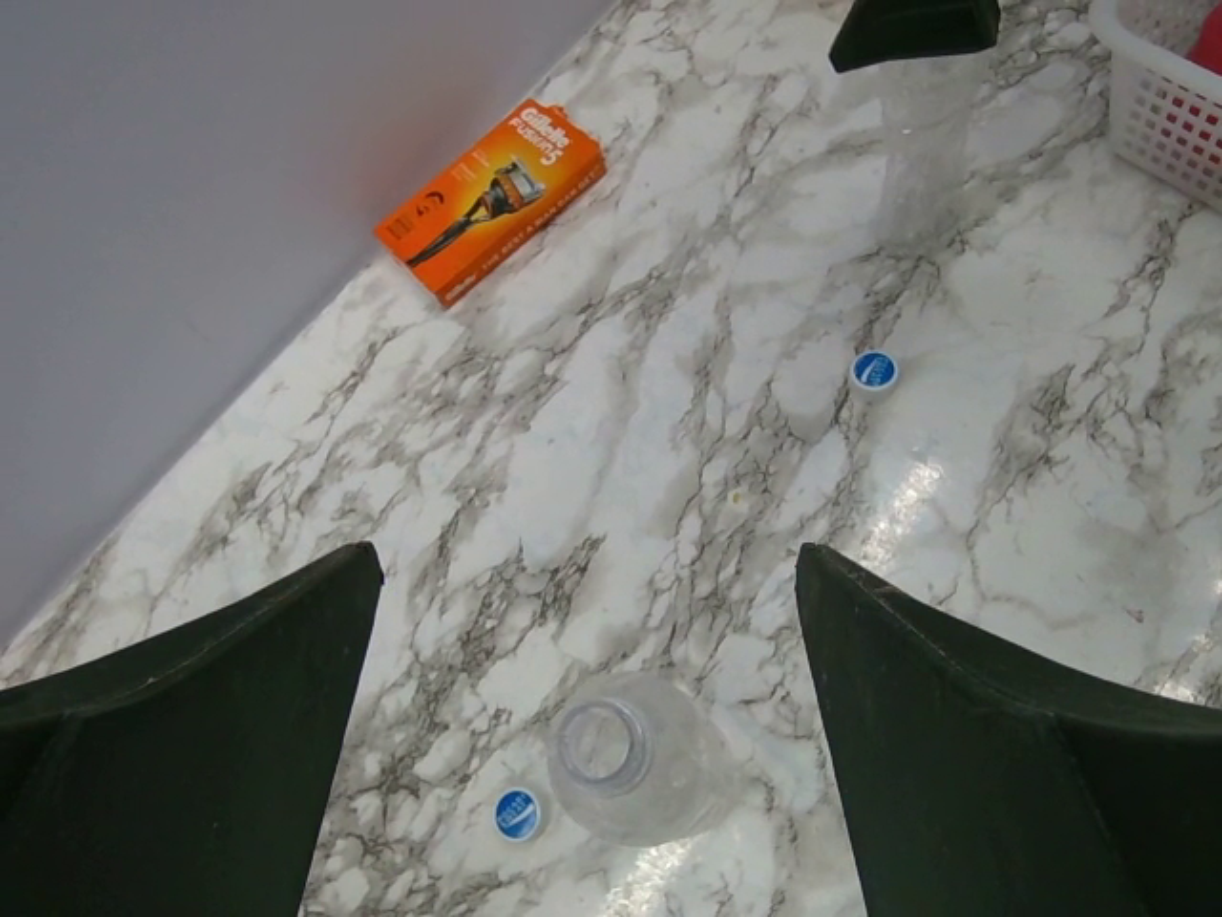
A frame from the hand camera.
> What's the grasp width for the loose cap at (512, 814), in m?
0.028
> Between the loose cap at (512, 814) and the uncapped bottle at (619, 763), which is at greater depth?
loose cap
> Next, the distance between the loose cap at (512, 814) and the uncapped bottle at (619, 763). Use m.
0.217
